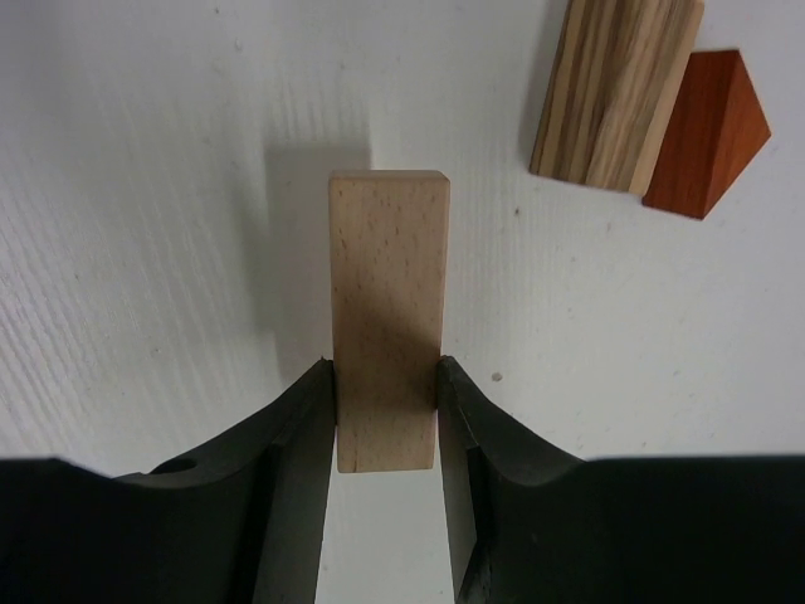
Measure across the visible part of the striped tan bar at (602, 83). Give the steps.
Physical size ~ 4.1 cm
Endpoints: (551, 71), (676, 101)
Size in the image = sqrt((676 - 551)**2 + (101 - 71)**2) = 129 px
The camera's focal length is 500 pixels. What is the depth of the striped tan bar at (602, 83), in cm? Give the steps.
Distance = focal length * physical size / size in the image = 500 * 4.1 / 129 = 15.9 cm
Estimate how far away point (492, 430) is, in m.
0.089
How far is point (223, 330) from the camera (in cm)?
15.5
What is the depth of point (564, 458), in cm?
7.4
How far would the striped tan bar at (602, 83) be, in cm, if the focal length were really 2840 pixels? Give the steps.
Distance = focal length * physical size / size in the image = 2840 * 4.1 / 129 = 90.3 cm
